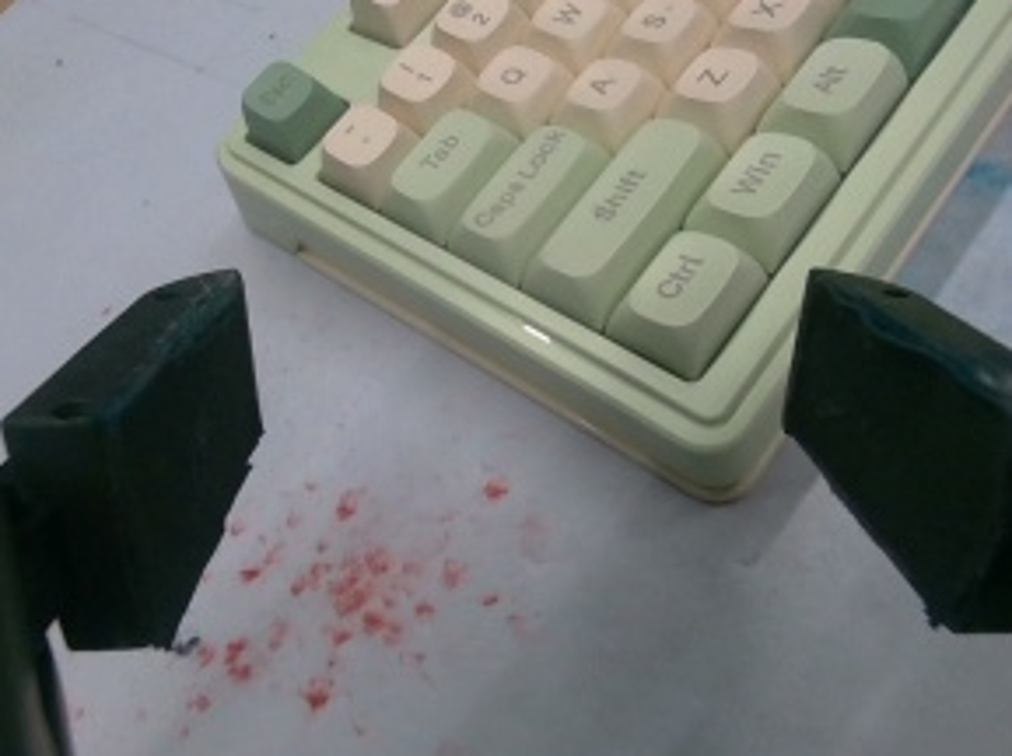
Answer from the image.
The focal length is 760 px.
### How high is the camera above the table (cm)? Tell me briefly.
The camera is 13.3 centimeters above the table.

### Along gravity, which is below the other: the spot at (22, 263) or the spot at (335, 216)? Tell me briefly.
Of the spot at (22, 263) and the spot at (335, 216), the spot at (22, 263) is lower.

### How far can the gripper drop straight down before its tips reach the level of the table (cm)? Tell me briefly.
To bring its tips level with the table, the hand must descend 4.5 centimeters.

